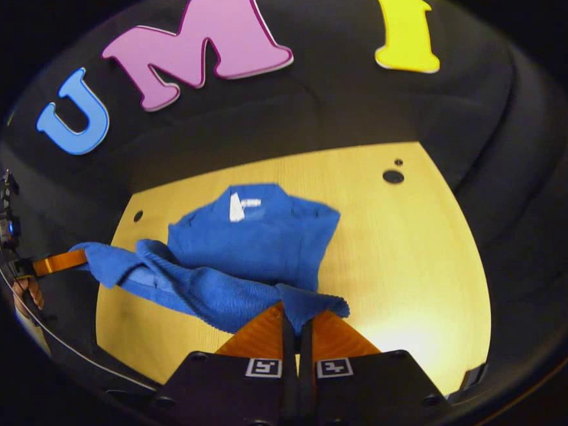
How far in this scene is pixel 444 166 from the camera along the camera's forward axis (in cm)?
58.9

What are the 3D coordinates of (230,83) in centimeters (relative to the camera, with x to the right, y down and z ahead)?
(-10.9, -30.0, 33.6)

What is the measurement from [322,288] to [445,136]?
1.981 ft

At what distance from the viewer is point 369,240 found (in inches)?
14.89

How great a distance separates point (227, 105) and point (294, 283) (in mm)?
441

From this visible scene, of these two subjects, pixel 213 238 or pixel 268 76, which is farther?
pixel 213 238

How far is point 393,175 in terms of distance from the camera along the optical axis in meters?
0.462

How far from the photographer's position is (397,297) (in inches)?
11.63

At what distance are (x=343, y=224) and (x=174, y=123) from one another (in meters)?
0.484

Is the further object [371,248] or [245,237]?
[245,237]

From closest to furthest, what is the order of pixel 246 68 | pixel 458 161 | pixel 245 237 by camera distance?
1. pixel 246 68
2. pixel 245 237
3. pixel 458 161

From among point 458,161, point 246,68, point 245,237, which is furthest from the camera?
point 458,161

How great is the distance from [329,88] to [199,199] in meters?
0.491

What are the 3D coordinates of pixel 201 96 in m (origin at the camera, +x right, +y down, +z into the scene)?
(-0.177, -0.287, 0.357)

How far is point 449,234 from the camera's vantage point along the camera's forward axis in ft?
1.090

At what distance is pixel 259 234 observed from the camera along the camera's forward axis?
0.444 metres

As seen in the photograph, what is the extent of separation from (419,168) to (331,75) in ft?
1.126

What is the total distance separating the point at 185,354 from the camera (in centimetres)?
30.3

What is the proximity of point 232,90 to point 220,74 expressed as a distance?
2.05 inches

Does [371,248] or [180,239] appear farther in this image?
[180,239]

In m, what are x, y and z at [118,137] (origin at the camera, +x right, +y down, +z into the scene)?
(-0.473, -0.249, 0.416)

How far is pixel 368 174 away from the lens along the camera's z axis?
483 millimetres

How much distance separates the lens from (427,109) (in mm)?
374
